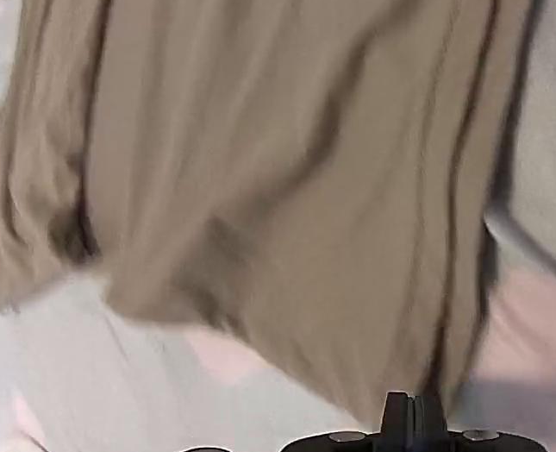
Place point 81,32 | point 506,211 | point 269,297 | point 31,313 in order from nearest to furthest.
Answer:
point 506,211 < point 269,297 < point 81,32 < point 31,313

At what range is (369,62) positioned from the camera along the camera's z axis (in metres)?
0.172

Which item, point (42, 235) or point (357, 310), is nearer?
point (357, 310)

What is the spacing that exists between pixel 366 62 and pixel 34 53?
27.3 centimetres

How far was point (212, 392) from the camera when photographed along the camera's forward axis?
23.4 centimetres

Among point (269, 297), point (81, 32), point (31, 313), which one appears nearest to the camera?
point (269, 297)

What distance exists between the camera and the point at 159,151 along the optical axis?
24.7cm

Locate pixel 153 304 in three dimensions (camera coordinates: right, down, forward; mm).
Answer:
(-47, 28, 235)

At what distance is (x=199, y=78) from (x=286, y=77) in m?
0.047

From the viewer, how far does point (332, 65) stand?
180mm

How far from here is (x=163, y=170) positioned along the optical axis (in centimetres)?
24.4

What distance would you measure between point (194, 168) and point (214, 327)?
0.183ft

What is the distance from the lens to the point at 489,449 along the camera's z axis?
98 millimetres

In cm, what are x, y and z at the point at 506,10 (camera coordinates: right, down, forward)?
(5.3, -5.3, 14.3)

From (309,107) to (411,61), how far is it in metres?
0.036

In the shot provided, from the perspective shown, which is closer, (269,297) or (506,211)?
(506,211)

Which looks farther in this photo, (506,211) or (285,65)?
(285,65)

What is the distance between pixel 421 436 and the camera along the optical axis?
10.5 centimetres

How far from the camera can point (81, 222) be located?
30.8cm

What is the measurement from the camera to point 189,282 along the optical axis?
0.223 metres

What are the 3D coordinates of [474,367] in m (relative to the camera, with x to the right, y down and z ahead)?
(0.048, 0.035, 0.152)

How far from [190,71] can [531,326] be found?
154mm

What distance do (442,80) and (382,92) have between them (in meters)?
0.020
